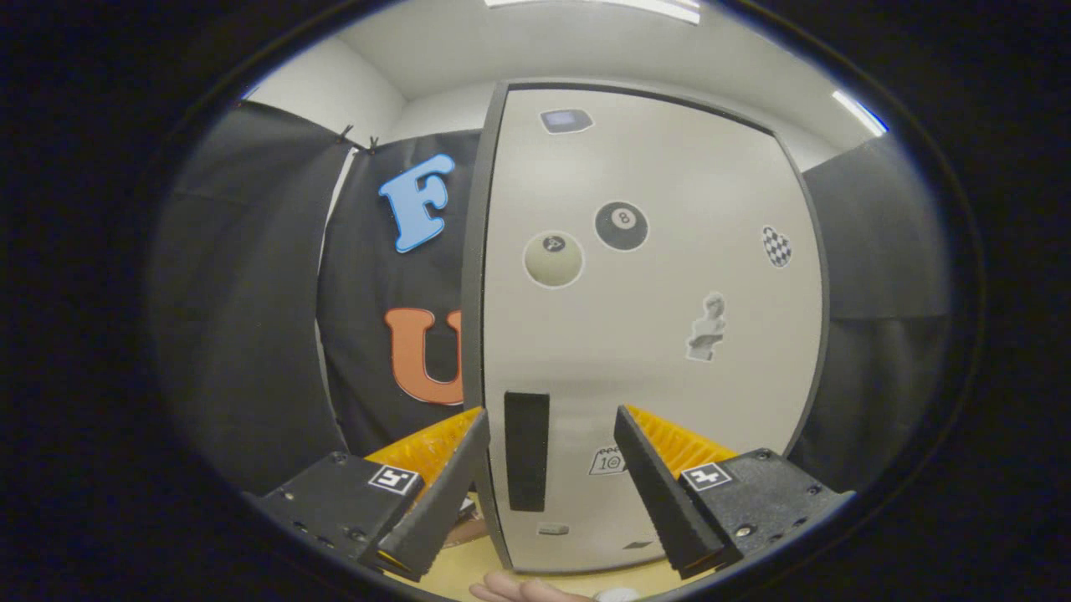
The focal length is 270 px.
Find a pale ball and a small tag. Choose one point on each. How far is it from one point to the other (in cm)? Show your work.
Pale ball: pixel (554, 258), depth: about 19.1 cm
Small tag: pixel (609, 462), depth: about 19.2 cm
Gap in the image plane: about 19.4 cm
Depth gap = 19.2 - 19.1 = 0.1 cm
Total distance = sqrt(gap in the image plane^2 + depth gap^2) = sqrt(19.4^2 + 0.1^2) = 19.4 cm
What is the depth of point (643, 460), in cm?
9.4
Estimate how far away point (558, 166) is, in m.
0.192
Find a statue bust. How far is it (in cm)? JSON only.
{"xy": [708, 327], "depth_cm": 19.4}
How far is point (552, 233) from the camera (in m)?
0.192
